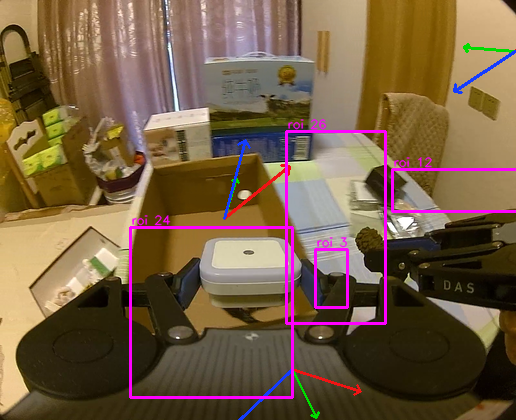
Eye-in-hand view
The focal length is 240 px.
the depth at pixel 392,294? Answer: 7.7 cm
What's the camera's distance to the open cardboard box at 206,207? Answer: 51.3 cm
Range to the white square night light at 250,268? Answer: 12.0 cm
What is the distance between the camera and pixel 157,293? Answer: 8.0 cm
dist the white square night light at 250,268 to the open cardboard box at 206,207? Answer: 40.7 cm
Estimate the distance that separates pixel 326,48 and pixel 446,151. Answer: 75.1 cm
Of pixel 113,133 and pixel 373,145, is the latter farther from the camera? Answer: no
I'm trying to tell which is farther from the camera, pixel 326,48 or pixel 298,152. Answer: pixel 326,48
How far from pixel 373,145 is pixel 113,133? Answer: 119.0 cm
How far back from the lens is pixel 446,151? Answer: 84.6 cm
